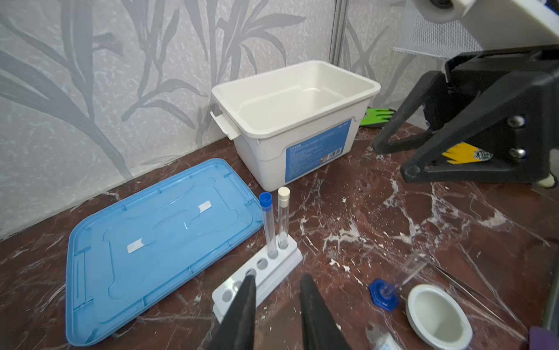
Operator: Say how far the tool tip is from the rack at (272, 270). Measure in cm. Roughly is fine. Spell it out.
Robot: twenty-two centimetres
